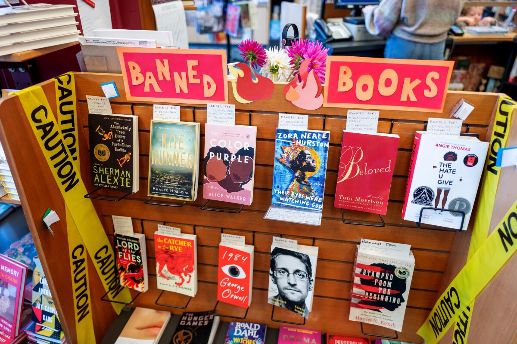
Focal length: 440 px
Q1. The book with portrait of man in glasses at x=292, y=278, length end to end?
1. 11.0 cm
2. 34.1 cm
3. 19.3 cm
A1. 3

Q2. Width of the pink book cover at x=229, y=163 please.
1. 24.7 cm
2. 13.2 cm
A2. 2

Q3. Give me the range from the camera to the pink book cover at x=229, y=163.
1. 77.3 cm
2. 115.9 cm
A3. 2

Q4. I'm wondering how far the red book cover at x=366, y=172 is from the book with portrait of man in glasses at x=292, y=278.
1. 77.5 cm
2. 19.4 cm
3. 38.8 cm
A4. 3

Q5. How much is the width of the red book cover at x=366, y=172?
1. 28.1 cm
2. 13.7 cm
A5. 2

